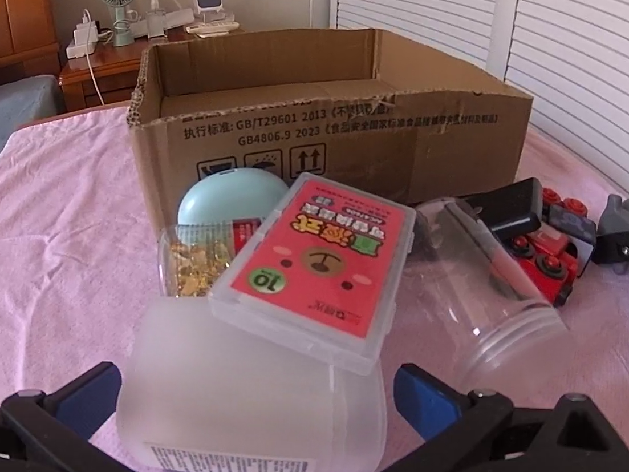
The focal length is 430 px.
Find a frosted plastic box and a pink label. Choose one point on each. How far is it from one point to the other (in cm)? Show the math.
Frosted plastic box: pixel (248, 396), depth ≈ 11.9 cm
Pink label: pixel (313, 275), depth ≈ 13.8 cm
Difference in the image plane ≈ 4.0 cm
Depth difference = 13.8 - 11.9 = 1.9 cm
Distance = √(difference in the image plane² + depth difference²) = √(4.0² + 1.9²) = 4.4 cm
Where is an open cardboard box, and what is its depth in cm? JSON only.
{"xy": [321, 133], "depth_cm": 21.0}
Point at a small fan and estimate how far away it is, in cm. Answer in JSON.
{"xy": [118, 4], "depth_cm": 90.4}
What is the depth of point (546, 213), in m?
0.219
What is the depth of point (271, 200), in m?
0.205
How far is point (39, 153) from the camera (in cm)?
34.4
